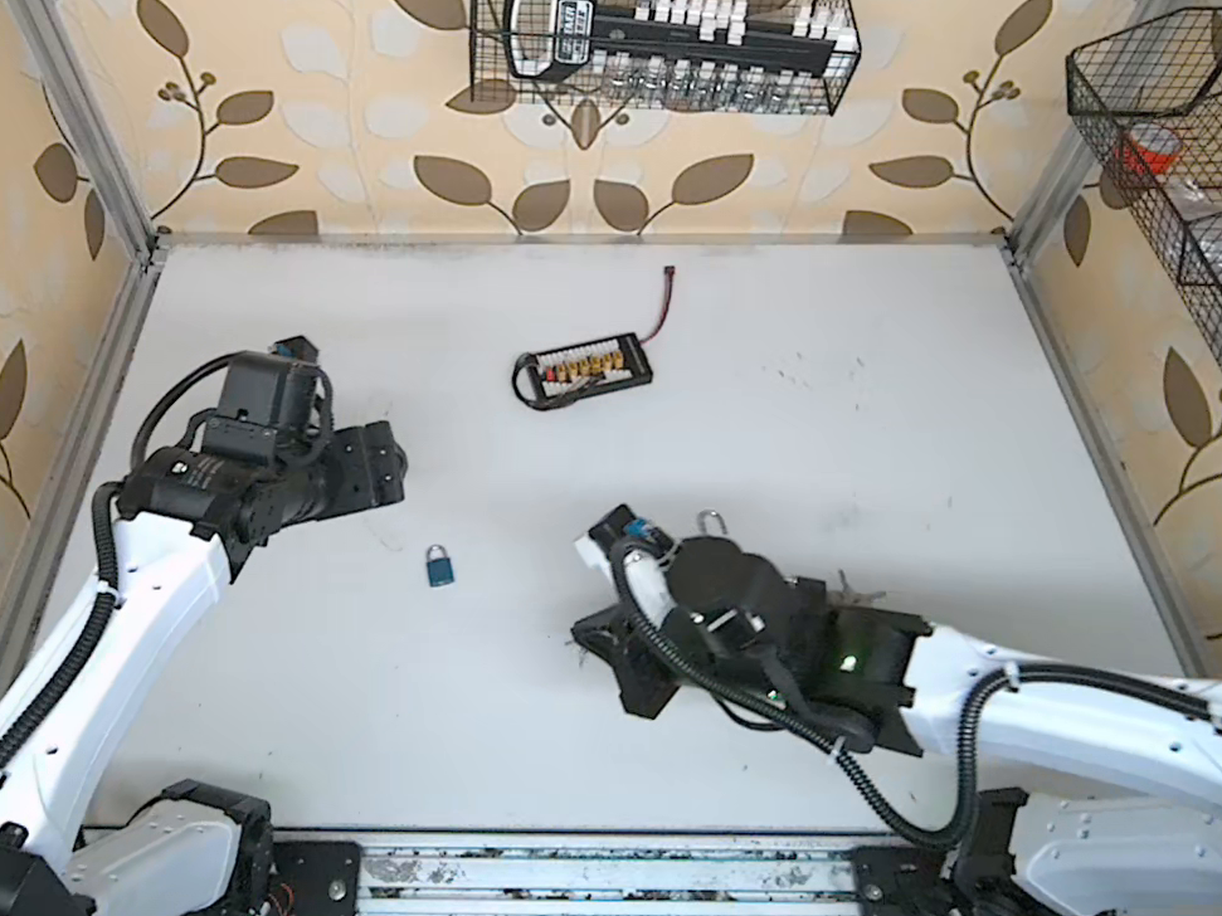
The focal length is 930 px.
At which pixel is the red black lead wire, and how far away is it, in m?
(670, 272), 1.190 m
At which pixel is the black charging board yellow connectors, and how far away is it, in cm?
(553, 378), 106.9 cm
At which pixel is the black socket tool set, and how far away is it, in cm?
(661, 49), 88.0 cm
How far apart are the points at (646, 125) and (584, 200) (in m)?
0.14
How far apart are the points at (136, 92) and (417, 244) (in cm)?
38.4
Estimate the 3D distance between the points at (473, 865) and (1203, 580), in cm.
78.8
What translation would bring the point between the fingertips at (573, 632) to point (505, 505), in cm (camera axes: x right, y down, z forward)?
-5.6, -11.2, -2.7
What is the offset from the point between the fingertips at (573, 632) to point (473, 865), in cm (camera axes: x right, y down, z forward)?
-8.3, 19.5, -0.1
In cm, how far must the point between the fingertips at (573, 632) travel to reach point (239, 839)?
29.2
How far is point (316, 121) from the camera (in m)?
1.13
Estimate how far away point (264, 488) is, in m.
0.58
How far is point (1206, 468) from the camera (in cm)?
94.3
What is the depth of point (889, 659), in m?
0.57
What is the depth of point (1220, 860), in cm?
50.1
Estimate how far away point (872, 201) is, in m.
1.23
